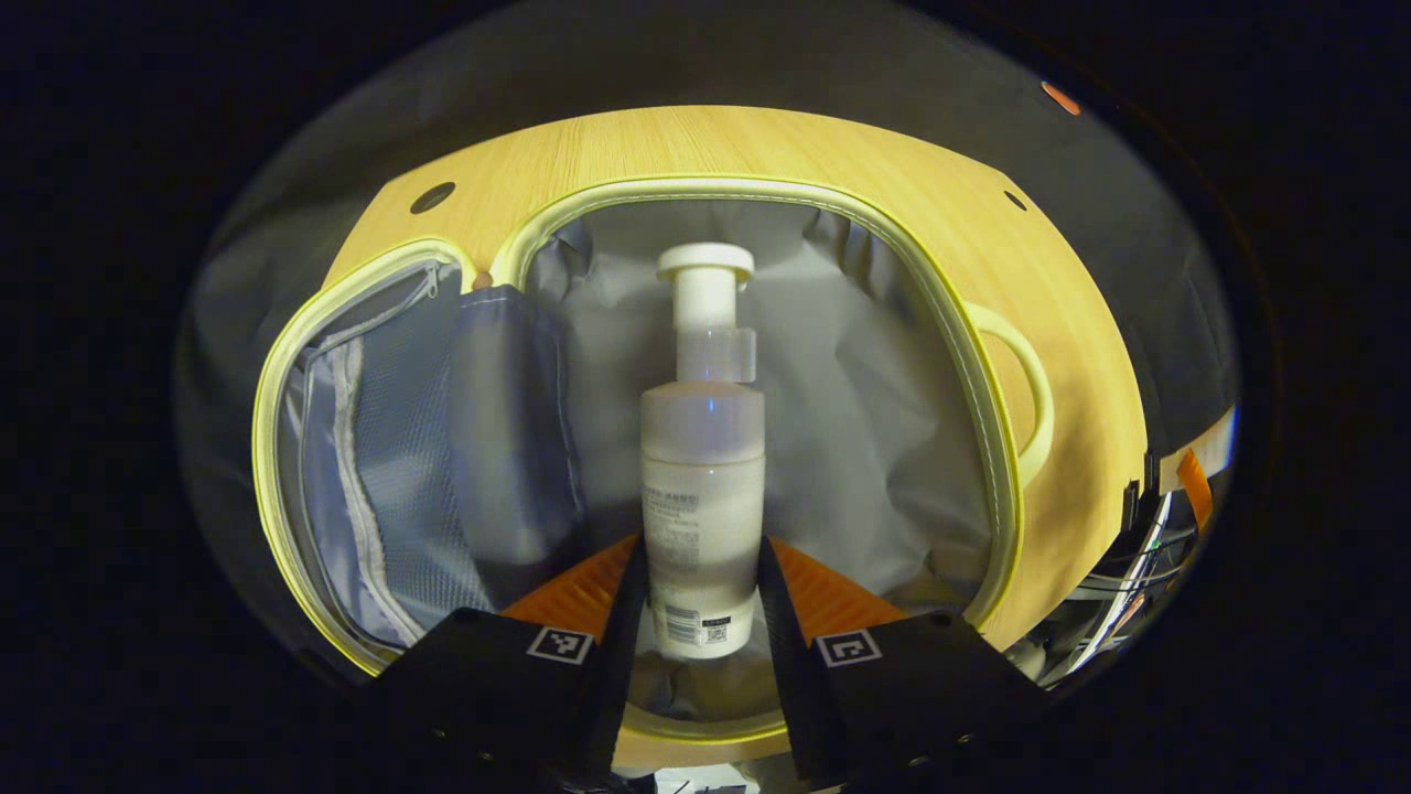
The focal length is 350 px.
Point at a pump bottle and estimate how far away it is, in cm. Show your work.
Position in the image: (701, 484)
Edges: (641, 452), (765, 452)
Apparent size = 765 - 641 = 124 px
Real size ~ 4.1 cm
Distance from the camera = focal length * real size / apparent size = 350 * 4.1 / 124 = 11.6 cm
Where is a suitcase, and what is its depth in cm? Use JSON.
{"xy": [997, 440], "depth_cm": 13.0}
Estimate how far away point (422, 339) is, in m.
0.145
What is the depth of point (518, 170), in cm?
23.9
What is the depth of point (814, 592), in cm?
9.4
